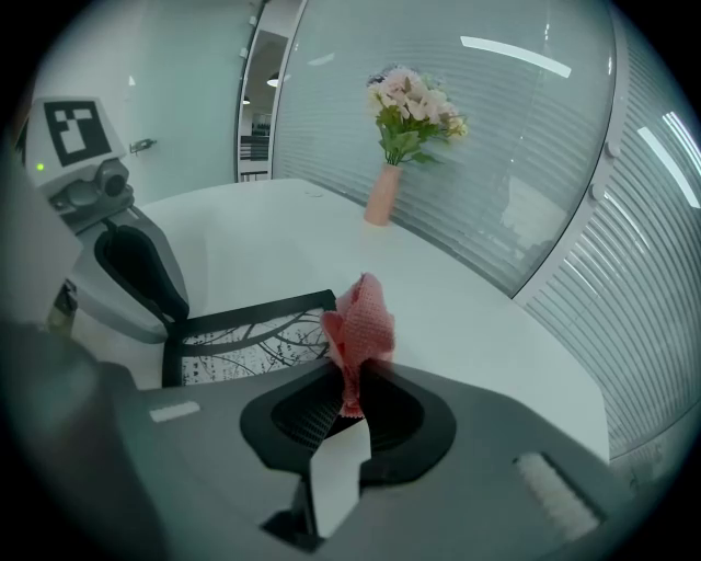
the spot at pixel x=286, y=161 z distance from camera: 24 inches
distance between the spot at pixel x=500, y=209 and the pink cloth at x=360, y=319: 14 inches
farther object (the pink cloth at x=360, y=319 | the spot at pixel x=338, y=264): The spot at pixel x=338, y=264
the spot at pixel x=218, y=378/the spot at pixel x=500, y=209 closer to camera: The spot at pixel x=218, y=378
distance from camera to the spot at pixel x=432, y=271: 10 inches
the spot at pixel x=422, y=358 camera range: 6 inches
